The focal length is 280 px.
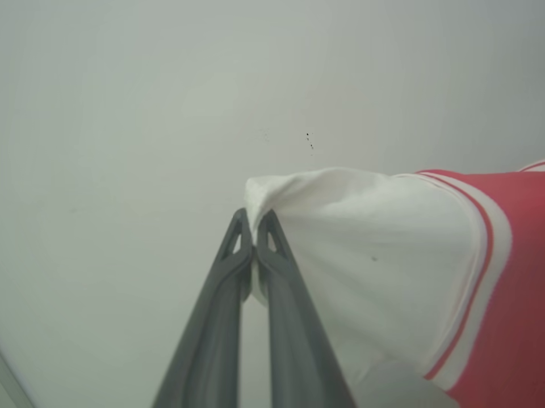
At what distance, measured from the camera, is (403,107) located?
59.9cm

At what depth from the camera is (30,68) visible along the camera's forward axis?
447 millimetres

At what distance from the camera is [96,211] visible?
1.752ft

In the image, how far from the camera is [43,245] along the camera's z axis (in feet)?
1.729

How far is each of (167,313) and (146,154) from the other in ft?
1.067

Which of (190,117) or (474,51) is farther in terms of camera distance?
(474,51)

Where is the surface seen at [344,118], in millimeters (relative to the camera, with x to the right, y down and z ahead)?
(151, -181, 584)

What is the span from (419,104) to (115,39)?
625 millimetres

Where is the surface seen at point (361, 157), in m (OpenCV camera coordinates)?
(0.190, -0.099, 0.597)

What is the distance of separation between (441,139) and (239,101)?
45.2 cm

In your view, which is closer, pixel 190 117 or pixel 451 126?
pixel 190 117

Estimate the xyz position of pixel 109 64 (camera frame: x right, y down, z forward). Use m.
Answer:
(-0.301, -0.258, 0.493)

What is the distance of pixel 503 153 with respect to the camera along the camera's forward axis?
638 mm

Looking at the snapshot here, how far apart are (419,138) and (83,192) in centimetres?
70.5

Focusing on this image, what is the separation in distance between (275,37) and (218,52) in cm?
11.9

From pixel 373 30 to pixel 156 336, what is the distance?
0.787 meters

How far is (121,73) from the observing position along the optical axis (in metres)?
0.505

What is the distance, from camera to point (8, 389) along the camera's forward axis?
51.1cm

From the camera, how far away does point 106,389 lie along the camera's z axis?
0.573 m

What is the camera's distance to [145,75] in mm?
515
